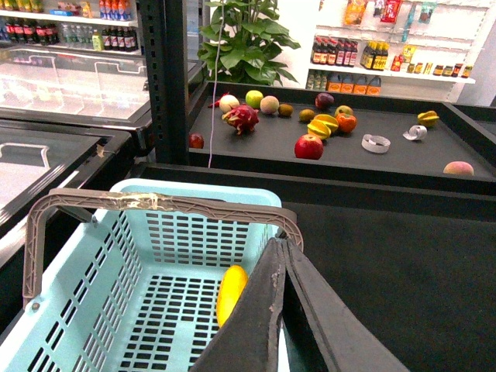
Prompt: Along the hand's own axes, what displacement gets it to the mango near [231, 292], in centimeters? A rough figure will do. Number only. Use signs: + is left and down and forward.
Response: [+4, +34, +29]

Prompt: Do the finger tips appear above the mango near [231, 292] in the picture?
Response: yes

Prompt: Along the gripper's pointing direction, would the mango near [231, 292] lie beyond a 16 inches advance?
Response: no

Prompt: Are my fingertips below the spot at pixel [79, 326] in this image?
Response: no

